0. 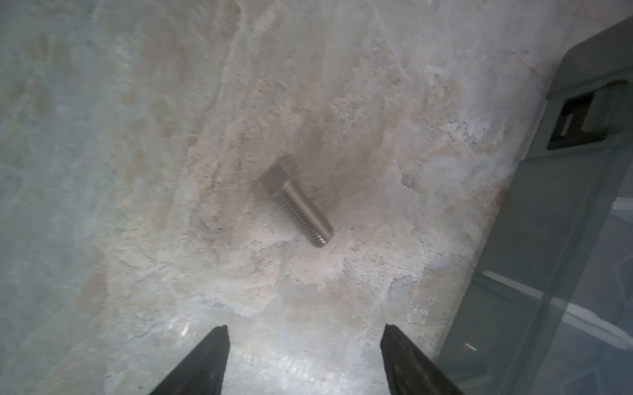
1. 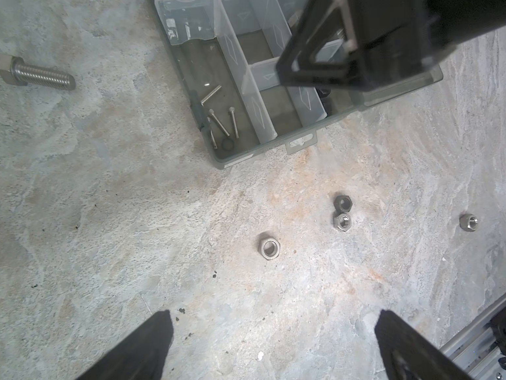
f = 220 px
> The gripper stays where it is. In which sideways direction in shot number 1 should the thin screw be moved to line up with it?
Right
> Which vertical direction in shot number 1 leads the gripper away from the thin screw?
Down
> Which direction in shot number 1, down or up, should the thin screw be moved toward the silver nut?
Down
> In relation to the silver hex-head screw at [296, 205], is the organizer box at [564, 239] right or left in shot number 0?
Right
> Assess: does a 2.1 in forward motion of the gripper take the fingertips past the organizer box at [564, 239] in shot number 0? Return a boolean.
True
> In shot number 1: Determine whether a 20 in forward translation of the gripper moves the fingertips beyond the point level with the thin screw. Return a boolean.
True
